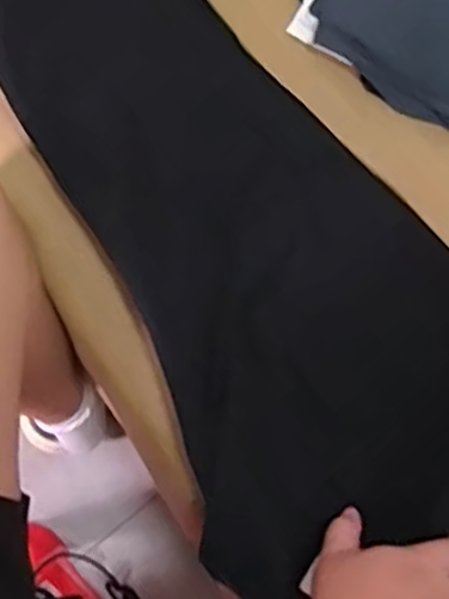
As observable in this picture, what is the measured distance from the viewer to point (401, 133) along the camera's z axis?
748 millimetres

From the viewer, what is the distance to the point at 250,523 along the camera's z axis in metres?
0.617

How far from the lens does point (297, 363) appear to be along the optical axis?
2.147 feet

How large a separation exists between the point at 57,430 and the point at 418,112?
54.5 cm

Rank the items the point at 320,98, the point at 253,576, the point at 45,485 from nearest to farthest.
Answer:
the point at 253,576 → the point at 320,98 → the point at 45,485

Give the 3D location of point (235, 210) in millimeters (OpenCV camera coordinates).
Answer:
(9, -80, 660)

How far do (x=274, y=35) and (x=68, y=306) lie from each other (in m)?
0.357

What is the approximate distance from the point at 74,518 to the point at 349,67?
2.195 ft

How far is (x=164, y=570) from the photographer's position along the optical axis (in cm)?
100.2

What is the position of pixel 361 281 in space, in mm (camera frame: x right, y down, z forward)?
(116, -19, 663)

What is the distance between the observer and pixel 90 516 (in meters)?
1.014

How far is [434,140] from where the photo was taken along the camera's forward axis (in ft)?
2.461

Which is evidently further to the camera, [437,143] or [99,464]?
[99,464]

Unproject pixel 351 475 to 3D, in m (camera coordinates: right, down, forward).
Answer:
(0.099, 0.137, 0.644)

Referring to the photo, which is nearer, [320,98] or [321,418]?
[321,418]

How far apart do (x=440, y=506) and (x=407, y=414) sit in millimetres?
70

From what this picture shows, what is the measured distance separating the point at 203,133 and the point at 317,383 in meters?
0.234

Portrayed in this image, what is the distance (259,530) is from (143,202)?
0.280 metres

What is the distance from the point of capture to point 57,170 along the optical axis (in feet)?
2.143

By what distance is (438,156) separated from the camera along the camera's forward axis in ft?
2.456

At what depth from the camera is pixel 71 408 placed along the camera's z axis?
89.9 centimetres

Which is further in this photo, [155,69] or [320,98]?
[320,98]

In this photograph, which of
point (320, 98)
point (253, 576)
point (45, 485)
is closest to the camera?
point (253, 576)
